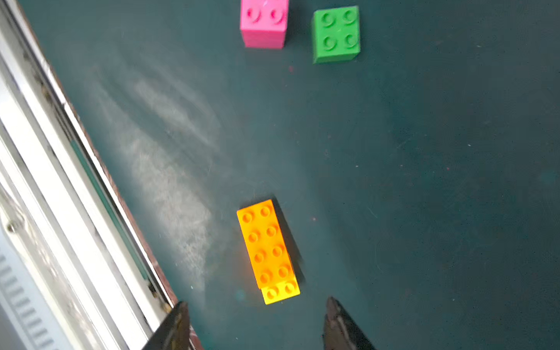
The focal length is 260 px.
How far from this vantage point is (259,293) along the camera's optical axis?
244mm

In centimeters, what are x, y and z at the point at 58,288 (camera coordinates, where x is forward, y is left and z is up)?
(22.3, 21.2, -10.2)

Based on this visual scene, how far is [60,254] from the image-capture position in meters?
0.220

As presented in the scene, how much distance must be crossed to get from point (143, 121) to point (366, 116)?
0.643 ft

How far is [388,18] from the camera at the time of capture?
0.230 meters

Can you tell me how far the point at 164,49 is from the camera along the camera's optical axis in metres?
0.213

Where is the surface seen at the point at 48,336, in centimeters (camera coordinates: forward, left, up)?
(22.5, 22.5, -14.6)

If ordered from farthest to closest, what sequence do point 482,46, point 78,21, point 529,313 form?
point 529,313 > point 482,46 > point 78,21

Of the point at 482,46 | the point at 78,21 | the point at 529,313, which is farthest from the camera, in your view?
the point at 529,313

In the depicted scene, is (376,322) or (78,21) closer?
(78,21)

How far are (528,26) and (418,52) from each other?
0.301 ft

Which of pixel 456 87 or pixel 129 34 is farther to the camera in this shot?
pixel 456 87

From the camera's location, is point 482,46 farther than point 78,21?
Yes

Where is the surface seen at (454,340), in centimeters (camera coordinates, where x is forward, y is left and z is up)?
(26.6, -15.8, -14.3)

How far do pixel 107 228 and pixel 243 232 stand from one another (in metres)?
0.130

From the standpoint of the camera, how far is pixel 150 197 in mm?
225

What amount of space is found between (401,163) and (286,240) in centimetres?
11.9

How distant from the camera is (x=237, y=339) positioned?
0.811ft

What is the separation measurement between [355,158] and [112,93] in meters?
0.223

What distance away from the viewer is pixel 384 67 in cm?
23.3

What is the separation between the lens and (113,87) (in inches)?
8.34

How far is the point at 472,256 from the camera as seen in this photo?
25.9cm

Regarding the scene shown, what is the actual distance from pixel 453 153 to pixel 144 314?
0.313m
